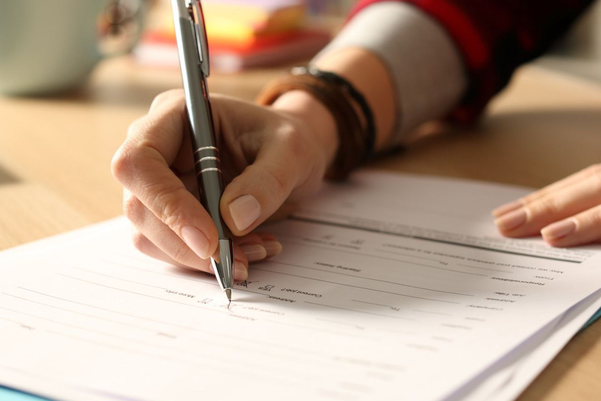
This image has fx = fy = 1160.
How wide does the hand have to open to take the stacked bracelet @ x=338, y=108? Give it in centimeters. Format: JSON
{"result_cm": 5.8}
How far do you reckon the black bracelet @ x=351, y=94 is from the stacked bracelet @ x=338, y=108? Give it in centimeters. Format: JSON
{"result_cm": 1.4}
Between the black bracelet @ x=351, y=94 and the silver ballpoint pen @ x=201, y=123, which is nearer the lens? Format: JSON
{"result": "silver ballpoint pen"}
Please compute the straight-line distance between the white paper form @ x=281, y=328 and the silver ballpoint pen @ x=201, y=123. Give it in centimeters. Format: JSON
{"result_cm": 10.2}
